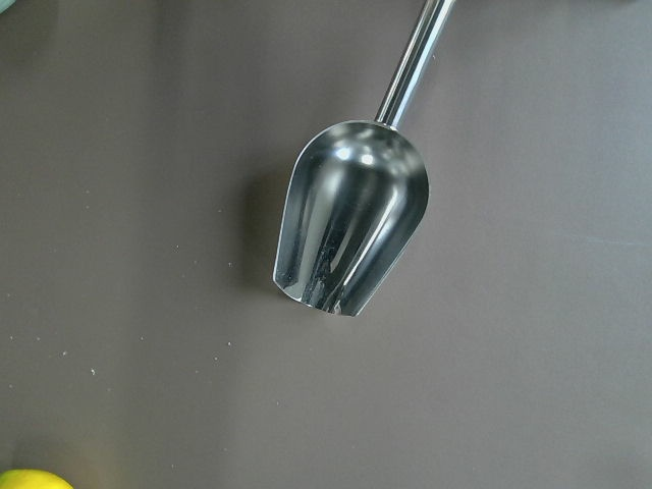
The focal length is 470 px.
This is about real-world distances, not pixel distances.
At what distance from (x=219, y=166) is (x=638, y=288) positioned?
1.121 feet

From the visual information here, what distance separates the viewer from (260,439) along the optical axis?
1.247ft

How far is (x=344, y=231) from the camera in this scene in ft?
1.143

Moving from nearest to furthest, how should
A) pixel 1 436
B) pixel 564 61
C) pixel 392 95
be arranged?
pixel 392 95, pixel 564 61, pixel 1 436

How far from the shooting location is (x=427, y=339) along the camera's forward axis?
37.3cm

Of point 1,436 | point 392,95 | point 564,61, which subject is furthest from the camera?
point 1,436

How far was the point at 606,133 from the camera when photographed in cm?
36.3

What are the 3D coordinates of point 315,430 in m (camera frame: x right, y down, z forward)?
(-0.010, 0.151, 0.379)

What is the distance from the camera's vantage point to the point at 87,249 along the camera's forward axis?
0.375 metres

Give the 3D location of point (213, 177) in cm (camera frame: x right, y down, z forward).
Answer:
(-8.9, -5.1, 37.0)

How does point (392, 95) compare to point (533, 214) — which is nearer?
point (392, 95)

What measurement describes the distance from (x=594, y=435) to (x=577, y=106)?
0.260 m

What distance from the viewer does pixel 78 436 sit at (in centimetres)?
38.3

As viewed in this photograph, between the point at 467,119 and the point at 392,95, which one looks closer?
the point at 392,95

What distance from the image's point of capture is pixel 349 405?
0.377m

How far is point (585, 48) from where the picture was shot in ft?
1.180

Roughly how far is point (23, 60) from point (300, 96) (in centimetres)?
21.9

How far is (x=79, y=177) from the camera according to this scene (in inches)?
14.65

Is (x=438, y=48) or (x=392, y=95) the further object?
(x=438, y=48)

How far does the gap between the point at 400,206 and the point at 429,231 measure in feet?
0.141

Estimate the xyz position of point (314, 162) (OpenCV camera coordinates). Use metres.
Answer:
(-0.009, -0.057, 0.336)

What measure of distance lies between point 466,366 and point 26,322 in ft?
1.161

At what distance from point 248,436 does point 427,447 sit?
0.144 m
